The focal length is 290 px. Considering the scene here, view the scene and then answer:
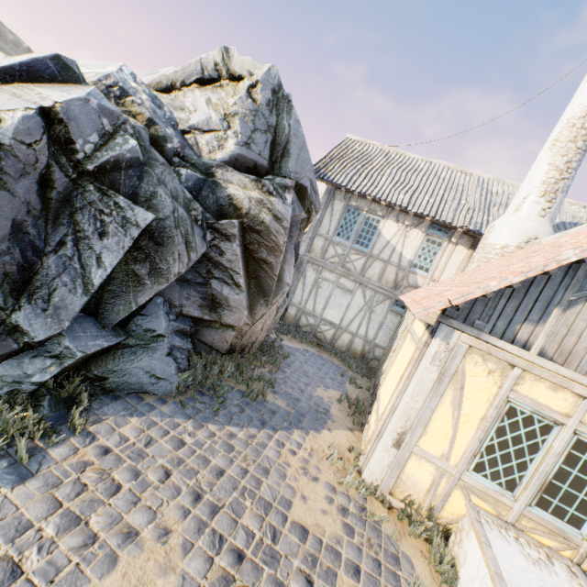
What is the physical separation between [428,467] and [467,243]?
7913 millimetres

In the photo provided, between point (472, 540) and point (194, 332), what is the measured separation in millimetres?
5868

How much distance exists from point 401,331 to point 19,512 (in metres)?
8.26

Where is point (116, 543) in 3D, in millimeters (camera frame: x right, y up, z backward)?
(-1677, -2362, -2773)

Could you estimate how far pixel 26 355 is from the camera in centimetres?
379

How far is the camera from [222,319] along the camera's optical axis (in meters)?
6.62

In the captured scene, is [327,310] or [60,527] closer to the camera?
[60,527]

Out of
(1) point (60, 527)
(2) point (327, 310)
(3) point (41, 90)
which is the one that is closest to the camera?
(1) point (60, 527)

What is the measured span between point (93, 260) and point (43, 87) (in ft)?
8.80

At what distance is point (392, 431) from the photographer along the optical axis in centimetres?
473

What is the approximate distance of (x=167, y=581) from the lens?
266 cm

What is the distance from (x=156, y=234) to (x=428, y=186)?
10125 mm

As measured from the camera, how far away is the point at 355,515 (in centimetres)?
426

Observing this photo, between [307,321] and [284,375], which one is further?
[307,321]

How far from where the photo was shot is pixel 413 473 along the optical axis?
4648 millimetres

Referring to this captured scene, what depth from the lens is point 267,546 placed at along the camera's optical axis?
10.9ft

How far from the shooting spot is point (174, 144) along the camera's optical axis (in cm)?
592

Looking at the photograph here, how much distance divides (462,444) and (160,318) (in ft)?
18.0

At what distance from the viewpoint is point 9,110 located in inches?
144

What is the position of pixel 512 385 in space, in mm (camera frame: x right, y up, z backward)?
(3112, -1311, -4176)

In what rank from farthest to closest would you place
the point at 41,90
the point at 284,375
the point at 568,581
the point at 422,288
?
the point at 422,288 → the point at 284,375 → the point at 41,90 → the point at 568,581

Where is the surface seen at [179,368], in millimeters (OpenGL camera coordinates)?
(-2154, -1410, -5535)

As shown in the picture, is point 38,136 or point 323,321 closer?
point 38,136
